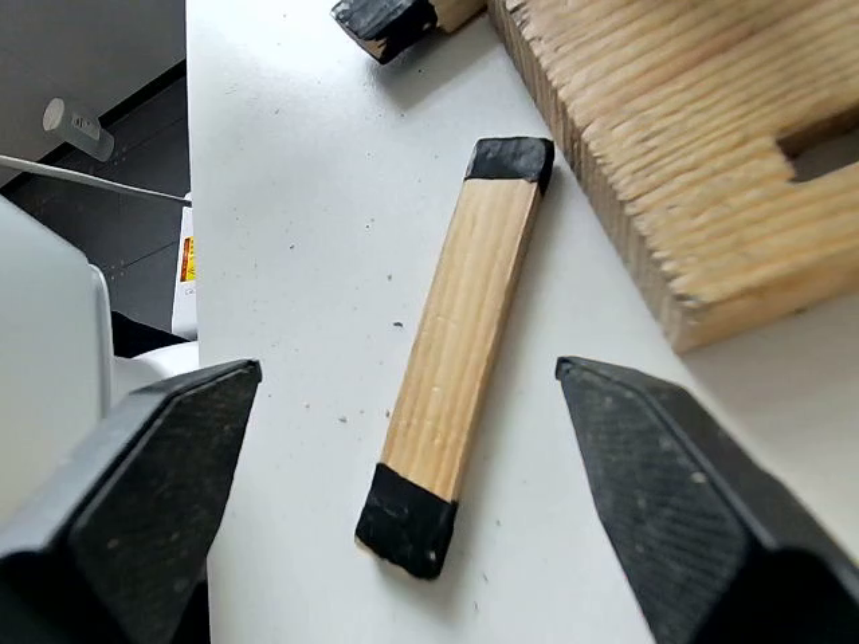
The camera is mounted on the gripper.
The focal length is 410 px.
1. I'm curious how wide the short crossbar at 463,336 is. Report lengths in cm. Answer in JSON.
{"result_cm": 2.7}
